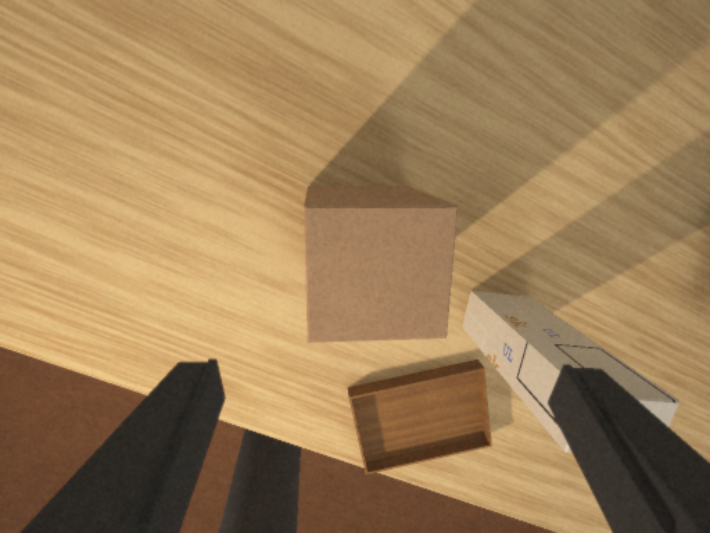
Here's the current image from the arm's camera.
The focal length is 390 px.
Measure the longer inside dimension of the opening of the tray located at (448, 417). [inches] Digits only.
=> 3.7
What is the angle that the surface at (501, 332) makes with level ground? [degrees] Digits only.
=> 90
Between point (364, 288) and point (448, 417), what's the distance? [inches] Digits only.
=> 7.1
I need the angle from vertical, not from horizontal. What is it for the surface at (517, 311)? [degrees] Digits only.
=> 0
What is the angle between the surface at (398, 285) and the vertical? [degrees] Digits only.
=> 90
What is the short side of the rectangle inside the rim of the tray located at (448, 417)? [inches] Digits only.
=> 2.6
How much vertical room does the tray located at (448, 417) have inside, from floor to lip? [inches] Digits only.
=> 0.4
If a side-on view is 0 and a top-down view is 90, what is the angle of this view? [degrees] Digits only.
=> 73
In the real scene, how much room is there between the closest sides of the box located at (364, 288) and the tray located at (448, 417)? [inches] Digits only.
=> 2.9
